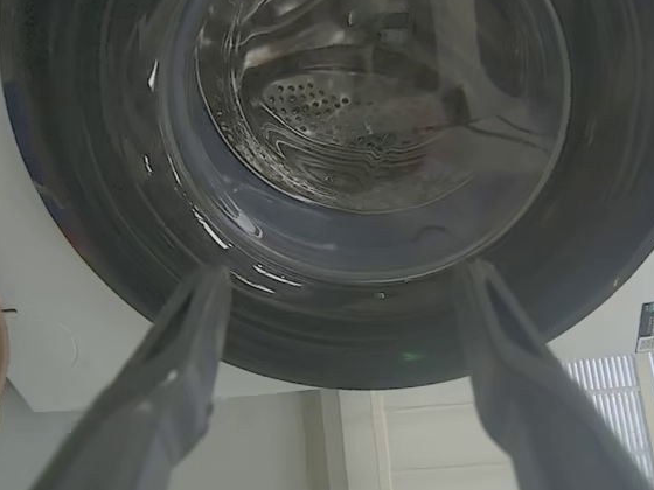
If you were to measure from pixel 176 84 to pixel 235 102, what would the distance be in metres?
0.050

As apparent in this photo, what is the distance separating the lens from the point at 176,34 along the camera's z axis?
42.5cm

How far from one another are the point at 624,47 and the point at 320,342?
1.105ft

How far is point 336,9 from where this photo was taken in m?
0.432

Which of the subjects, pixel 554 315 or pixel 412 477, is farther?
pixel 412 477

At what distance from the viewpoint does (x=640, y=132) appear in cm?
38.8

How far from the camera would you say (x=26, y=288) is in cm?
57.9

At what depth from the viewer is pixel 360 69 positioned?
0.459 metres

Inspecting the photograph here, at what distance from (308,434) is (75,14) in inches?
66.59

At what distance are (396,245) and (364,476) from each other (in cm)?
169.9

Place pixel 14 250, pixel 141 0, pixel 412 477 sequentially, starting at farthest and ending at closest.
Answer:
pixel 412 477 → pixel 14 250 → pixel 141 0

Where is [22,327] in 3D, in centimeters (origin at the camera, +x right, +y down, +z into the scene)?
(-31.6, 8.5, 61.2)

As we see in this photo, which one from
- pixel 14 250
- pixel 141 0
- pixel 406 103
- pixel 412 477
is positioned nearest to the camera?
pixel 141 0

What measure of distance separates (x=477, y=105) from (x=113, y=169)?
0.287 m

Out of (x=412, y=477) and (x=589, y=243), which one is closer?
(x=589, y=243)

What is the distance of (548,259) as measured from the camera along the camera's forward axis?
45.8 cm

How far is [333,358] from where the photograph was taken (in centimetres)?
52.2

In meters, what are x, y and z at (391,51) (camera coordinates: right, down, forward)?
(0.051, -0.153, 0.446)

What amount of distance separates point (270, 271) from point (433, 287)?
14.5 centimetres

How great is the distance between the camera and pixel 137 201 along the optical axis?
18.06 inches

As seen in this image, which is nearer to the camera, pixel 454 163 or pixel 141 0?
pixel 141 0

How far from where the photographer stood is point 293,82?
1.549 ft

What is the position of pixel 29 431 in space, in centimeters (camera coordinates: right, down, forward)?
(-37.1, 23.3, 73.6)
